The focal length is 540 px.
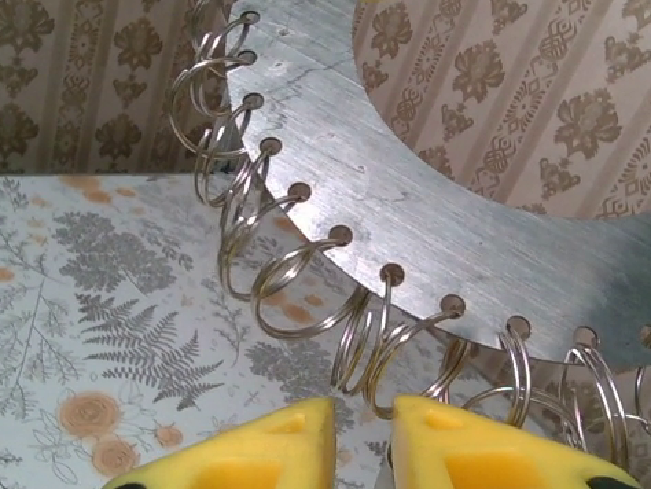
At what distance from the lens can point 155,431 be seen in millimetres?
402

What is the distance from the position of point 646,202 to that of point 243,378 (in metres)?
0.417

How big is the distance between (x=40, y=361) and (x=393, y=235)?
408 mm

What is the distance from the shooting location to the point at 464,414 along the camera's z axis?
0.081 meters

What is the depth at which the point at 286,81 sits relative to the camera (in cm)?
10.7

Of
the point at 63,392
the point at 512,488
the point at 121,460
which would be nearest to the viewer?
the point at 512,488

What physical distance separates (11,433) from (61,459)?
0.038 metres

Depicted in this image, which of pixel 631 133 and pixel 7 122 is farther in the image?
pixel 7 122

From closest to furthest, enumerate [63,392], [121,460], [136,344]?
1. [121,460]
2. [63,392]
3. [136,344]

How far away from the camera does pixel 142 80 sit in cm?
75.8

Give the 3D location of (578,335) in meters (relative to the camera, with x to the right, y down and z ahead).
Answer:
(0.042, 0.015, 0.088)

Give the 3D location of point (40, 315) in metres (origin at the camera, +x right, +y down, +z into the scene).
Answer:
(-0.236, 0.058, 0.461)

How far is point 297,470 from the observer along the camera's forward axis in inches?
2.69

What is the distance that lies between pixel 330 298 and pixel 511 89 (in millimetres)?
317

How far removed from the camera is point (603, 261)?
0.091 meters

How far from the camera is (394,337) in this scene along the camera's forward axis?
9.4cm

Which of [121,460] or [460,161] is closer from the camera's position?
[121,460]

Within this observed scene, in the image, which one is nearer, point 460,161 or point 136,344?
point 136,344

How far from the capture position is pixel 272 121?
0.339ft

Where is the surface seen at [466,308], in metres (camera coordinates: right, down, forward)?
(0.024, 0.011, 0.089)

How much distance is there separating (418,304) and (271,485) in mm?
36

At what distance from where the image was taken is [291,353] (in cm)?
52.9

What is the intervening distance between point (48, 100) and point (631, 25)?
0.682 m
